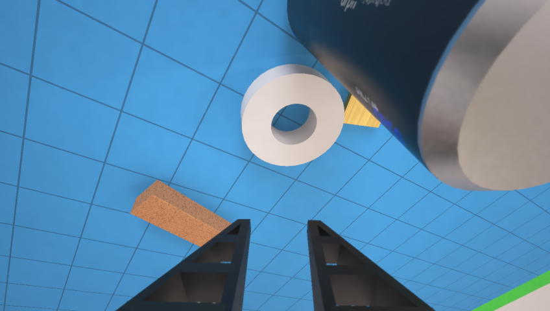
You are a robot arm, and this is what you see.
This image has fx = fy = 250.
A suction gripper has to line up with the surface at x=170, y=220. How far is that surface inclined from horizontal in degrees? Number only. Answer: 0
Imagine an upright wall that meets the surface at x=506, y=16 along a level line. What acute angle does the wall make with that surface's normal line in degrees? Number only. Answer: 45
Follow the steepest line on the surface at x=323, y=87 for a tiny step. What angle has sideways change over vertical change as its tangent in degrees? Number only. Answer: 90
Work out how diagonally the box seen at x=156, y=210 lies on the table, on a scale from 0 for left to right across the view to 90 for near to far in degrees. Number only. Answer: 51
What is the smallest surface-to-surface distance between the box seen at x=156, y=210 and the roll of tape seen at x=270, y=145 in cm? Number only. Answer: 8.0
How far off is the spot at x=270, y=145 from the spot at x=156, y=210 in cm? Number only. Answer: 10.6
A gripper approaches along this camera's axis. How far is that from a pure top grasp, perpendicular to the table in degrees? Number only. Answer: 37
